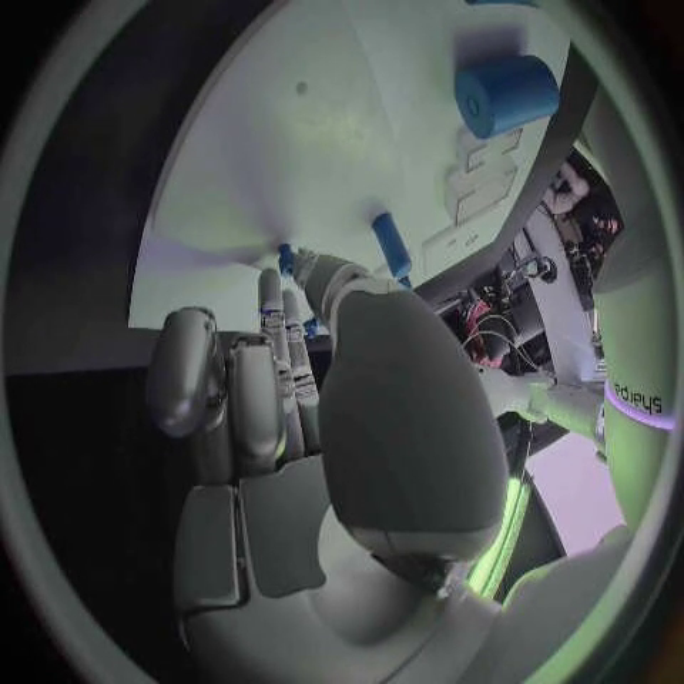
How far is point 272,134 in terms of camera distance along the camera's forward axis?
60 millimetres

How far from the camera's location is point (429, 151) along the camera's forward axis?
95 mm

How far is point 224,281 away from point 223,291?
0.013 metres

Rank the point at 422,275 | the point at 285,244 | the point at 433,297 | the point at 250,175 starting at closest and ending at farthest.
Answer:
the point at 250,175
the point at 285,244
the point at 422,275
the point at 433,297

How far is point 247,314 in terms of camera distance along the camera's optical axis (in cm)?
19.2

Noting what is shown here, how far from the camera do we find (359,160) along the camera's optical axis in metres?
0.088

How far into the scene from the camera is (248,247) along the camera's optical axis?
10.8 centimetres

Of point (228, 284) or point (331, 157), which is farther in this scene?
point (228, 284)

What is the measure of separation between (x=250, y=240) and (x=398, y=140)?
99 millimetres

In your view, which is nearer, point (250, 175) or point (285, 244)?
point (250, 175)

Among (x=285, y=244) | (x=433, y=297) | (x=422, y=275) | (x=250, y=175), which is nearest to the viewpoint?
(x=250, y=175)

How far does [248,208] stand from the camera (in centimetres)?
8.6

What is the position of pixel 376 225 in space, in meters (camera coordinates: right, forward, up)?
(0.028, 0.129, 0.066)

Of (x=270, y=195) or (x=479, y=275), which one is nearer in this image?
(x=270, y=195)

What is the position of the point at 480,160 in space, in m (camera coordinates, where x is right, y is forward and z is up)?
(0.105, 0.094, 0.106)

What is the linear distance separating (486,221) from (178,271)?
0.339 meters

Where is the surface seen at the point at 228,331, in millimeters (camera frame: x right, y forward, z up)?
(-133, 210, 8)

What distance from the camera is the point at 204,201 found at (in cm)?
6.8

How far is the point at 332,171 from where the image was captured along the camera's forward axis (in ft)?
0.291

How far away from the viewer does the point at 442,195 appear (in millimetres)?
140

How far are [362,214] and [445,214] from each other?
10.7 cm

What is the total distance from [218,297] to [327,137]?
12.7 cm

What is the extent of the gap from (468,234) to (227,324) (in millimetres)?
319
